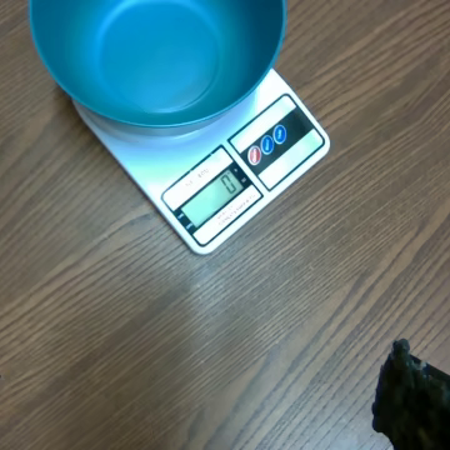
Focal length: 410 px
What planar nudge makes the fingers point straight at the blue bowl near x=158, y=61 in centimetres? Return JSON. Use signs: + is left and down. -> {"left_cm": 2.7, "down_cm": -4.8}
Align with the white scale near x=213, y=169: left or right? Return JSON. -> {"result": "right"}
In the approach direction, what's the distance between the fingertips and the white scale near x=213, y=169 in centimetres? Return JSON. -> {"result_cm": 25.1}
